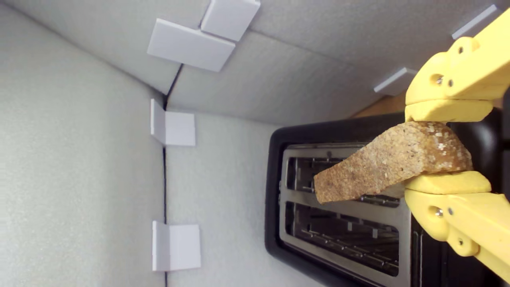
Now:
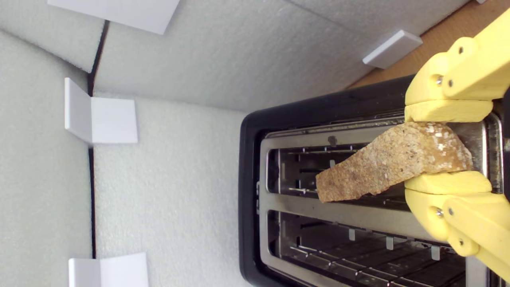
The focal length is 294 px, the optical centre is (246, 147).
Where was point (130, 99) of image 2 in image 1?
[191, 113]
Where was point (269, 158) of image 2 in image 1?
[288, 164]
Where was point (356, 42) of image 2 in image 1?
[367, 75]
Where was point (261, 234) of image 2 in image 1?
[281, 218]
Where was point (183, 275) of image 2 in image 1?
[223, 245]
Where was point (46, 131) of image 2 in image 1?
[140, 136]
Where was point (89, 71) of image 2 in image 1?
[166, 93]
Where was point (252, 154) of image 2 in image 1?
[277, 159]
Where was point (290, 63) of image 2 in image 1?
[313, 90]
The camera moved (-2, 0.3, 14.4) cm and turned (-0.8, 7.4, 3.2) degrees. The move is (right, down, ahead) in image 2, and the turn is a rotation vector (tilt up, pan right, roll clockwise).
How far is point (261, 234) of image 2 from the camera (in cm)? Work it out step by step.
Same point in image 1: (281, 218)
Lens distortion: small
With the camera's turn undone = (281, 218) rotated by (0.8, -7.4, -3.2) degrees = (247, 212)
Disparity in y = 212 - 234 = -22 px
Pixels from centre = 212 - 147 = 65 px
Depth = (focal length * move down - pixels from centre * move ahead) / disparity = (294 * 0.3 - 65 * 14.4) / (-22) = (88.2 - 936) / (-22) = -847.8 / (-22) = 38.5 cm
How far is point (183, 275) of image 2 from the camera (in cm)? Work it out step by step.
Same point in image 1: (223, 245)
Lens distortion: small
With the camera's turn undone = (223, 245) rotated by (0.8, -7.4, -3.2) degrees = (190, 244)
Disparity in y = 244 - 275 = -31 px
Pixels from centre = 244 - 147 = 97 px
Depth = (focal length * move down - pixels from centre * move ahead) / disparity = (294 * 0.3 - 97 * 14.4) / (-31) = (88.2 - 1396.8) / (-31) = -1308.6 / (-31) = 42.2 cm
